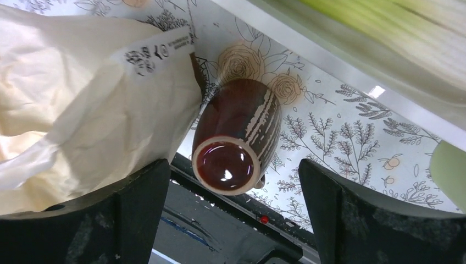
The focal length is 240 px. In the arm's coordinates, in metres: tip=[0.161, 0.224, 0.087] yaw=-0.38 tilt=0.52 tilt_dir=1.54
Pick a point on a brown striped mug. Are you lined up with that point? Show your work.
Brown striped mug: at (235, 142)
Going straight down, the gripper lands at: (233, 163)
Error right in the image ≈ 0.002 m
Error up in the image ≈ 0.018 m
Image right, in the arm's axes = (cos(yaw), sin(yaw)) = (cos(-0.38), sin(-0.38)) = (0.929, -0.371)
Image up, in the arm's axes = (-sin(yaw), cos(yaw)) = (0.371, 0.929)
Move = error right × image right + error up × image up = 0.002 × (0.929, -0.371) + 0.018 × (0.371, 0.929) = (0.009, 0.016) m
New position = tip + move = (0.161, 0.224) + (0.009, 0.016) = (0.170, 0.240) m
Length of the move = √(0.009² + 0.016²) = 0.018 m
Lined up (within 0.02 m)? 0.018 < 0.02, so yes
